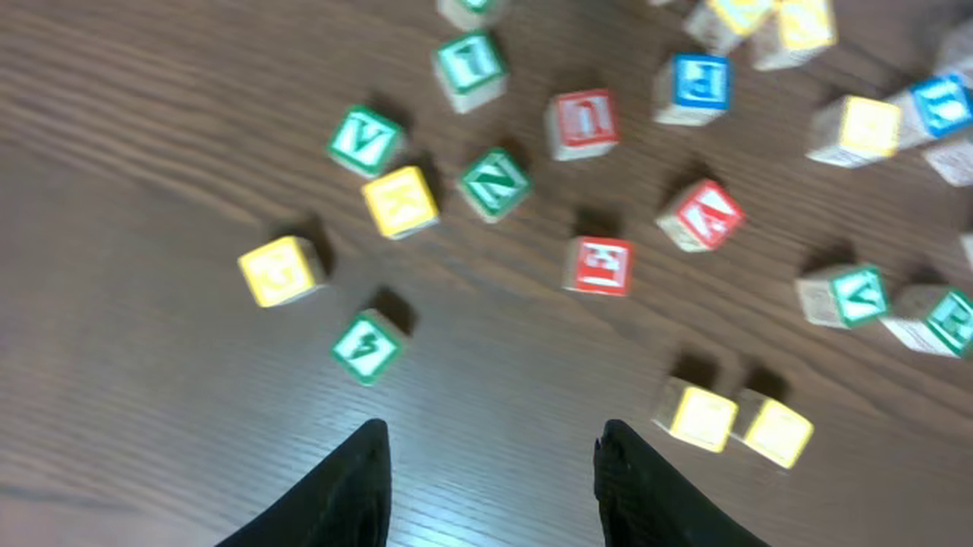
The separation between the fingertips and the green block at [494, 183] measures 19.3cm.
